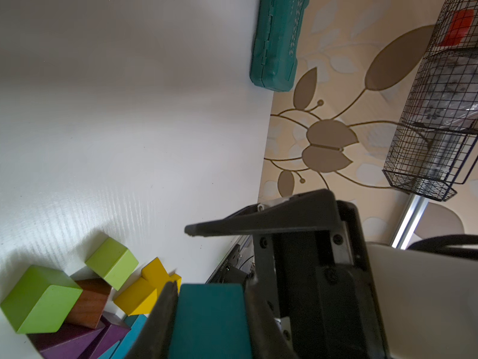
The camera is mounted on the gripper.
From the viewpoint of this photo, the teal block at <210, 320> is 0.076 m away.
